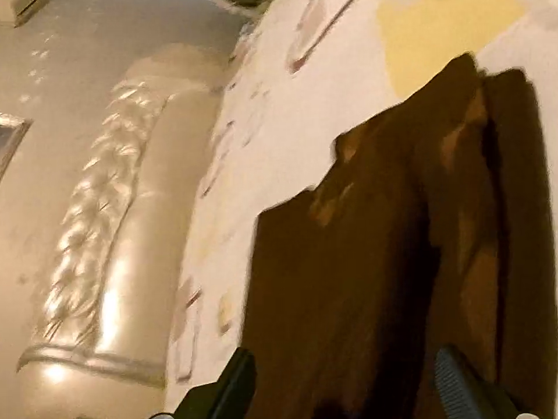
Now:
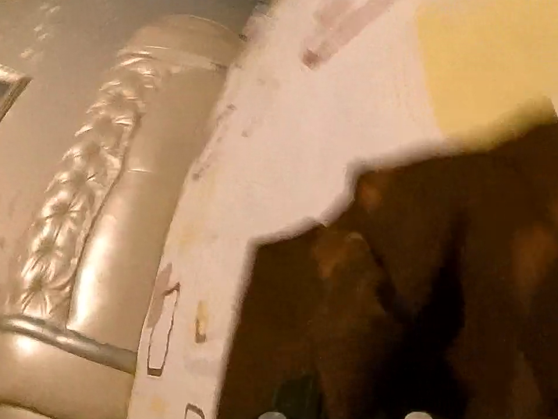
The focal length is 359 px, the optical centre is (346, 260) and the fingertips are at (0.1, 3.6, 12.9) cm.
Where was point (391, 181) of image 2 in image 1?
[360, 136]
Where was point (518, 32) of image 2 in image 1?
[451, 4]
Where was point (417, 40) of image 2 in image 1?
[378, 29]
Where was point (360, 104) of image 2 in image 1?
[338, 92]
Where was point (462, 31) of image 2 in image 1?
[411, 13]
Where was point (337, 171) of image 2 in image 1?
[325, 153]
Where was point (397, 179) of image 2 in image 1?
[364, 133]
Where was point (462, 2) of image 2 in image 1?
out of view
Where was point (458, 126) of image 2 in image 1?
[411, 90]
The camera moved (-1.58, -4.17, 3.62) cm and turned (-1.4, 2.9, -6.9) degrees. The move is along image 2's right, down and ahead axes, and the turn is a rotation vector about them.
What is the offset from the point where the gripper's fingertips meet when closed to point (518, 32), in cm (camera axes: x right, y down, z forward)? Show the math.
In image 1: (451, 4)
Lens distortion: too large to triangulate
Estimated depth ≈ 16.0 cm
Right of the camera ≈ 10.0 cm
Down from the camera ≈ -13.3 cm
From the fingertips = (right, down, depth) - fingertips = (10.0, -13.3, 16.0) - (0.1, 3.6, 12.9) = (9.9, -16.9, 3.1) cm
Would closing now pinch that exact spot? no
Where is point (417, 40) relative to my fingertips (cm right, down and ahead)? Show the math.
In image 1: (378, 29)
Lens distortion: significant, but it mostly cancels in the depth
Corrected for the turn = (378, 29) rotated by (1.4, -2.9, 6.9) degrees = (388, 22)
Shift in x = 388 - 417 = -29 px
Pixels from centre = 388 - 346 = 42 px
Depth = (focal length × move right - pixels from centre × move ahead) / shift = (359 × (-1.58) - 42 × 3.62) / (-29) = (-567.22 - 152.04) / (-29) = -719.26 / (-29) = 24.8 cm
Right of the camera ≈ 5.8 cm
Down from the camera ≈ -17.9 cm
From the fingertips = (right, down, depth) - fingertips = (5.8, -17.9, 24.8) - (0.1, 3.6, 12.9) = (5.7, -21.5, 11.9) cm
Would closing now pinch that exact spot? no
